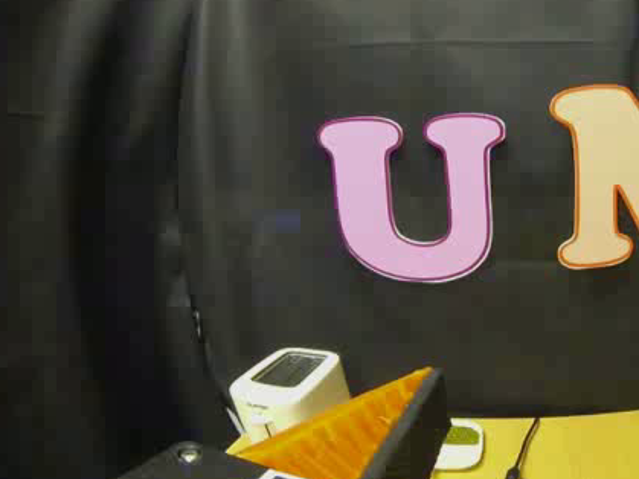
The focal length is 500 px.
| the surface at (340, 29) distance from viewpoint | 755 mm |
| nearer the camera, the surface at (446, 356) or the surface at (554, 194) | the surface at (554, 194) |
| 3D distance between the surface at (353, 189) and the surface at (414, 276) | 182 mm |
